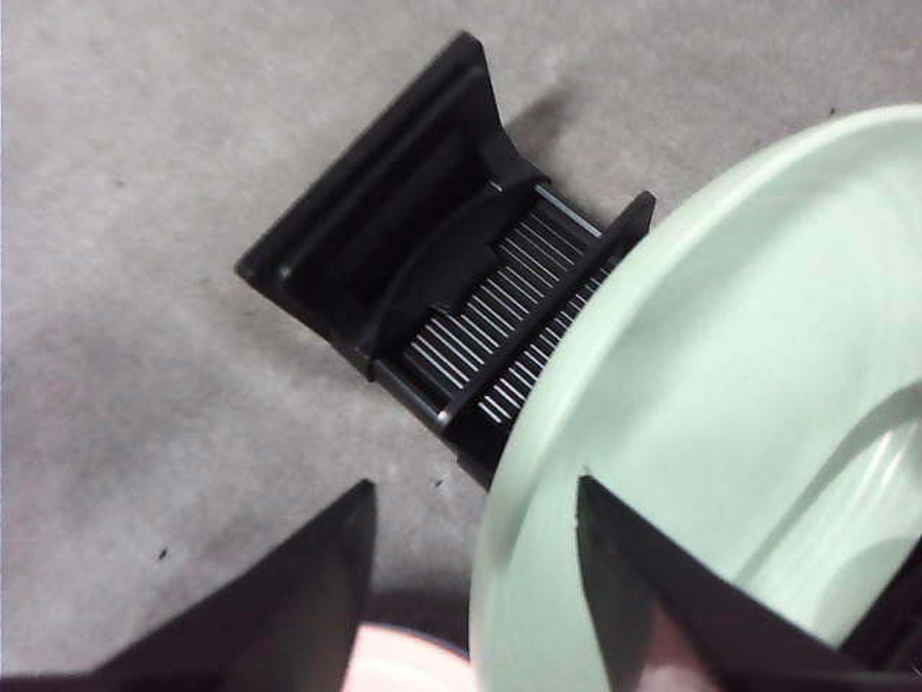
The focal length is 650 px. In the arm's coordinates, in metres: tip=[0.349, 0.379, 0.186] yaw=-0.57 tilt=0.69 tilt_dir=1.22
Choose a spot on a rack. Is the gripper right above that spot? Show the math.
Rack: at (418, 276)
Going straight down, the gripper lands at: (477, 500)
Gap right in the picture ≈ -0.043 m
Gap up in the picture ≈ 0.097 m
Picture right, in the arm's axes = (cos(yaw), sin(yaw)) = (cos(-0.57), sin(-0.57)) = (0.842, -0.540)
Picture up, in the arm's axes = (-sin(yaw), cos(yaw)) = (0.540, 0.842)
Move = gap right × picture right + gap up × picture up = -0.043 × (0.842, -0.540) + 0.097 × (0.540, 0.842) = (0.016, 0.105) m
Target = tip + move = (0.349, 0.379) + (0.016, 0.105) = (0.365, 0.484) m
Distance to move = √(0.016² + 0.105²) = 0.106 m
Lined up (within 0.02 m)? 0.106 ≥ 0.02, so no
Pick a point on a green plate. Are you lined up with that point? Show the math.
Green plate: at (721, 431)
Going straight down, the gripper lands at: (477, 500)
Gap right in the picture ≈ 0.058 m
Gap up in the picture ≈ 0.021 m
Picture right, in the arm's axes = (cos(yaw), sin(yaw)) = (cos(-0.57), sin(-0.57)) = (0.842, -0.540)
Picture up, in the arm's axes = (-sin(yaw), cos(yaw)) = (0.540, 0.842)
Move = gap right × picture right + gap up × picture up = 0.058 × (0.842, -0.540) + 0.021 × (0.540, 0.842) = (0.060, -0.014) m
Target = tip + move = (0.349, 0.379) + (0.060, -0.014) = (0.409, 0.365) m
Distance to move = √(0.060² + (-0.014)²) = 0.062 m
Lined up (within 0.02 m)? 0.062 ≥ 0.02, so no
